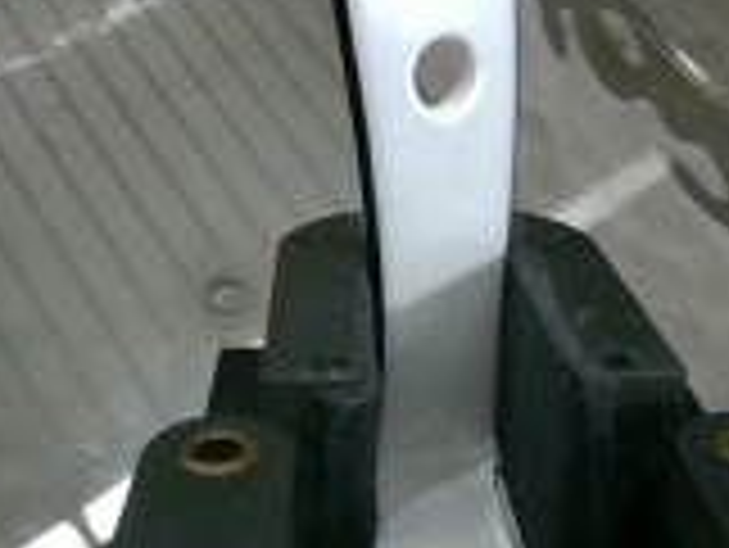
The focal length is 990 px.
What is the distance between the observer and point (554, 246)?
0.094 metres

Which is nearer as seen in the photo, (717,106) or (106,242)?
(717,106)

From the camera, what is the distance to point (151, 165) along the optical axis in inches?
9.21

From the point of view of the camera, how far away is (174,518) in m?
0.063

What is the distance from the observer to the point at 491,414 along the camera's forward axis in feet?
0.308

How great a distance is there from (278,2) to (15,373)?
119mm

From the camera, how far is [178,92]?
24.3 cm

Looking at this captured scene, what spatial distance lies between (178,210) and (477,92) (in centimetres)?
15.3

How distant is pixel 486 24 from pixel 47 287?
157mm

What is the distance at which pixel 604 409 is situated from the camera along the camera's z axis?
73 millimetres

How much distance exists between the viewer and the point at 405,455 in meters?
0.091

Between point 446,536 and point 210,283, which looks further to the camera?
point 210,283

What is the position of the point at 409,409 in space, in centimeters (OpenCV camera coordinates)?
(0.4, 1.2, 9.0)

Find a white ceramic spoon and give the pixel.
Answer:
(427, 43)

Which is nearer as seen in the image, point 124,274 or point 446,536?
point 446,536

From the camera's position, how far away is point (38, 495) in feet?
0.653

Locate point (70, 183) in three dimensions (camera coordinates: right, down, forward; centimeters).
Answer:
(-6.9, -2.1, 22.8)

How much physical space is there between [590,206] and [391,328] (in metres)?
0.174
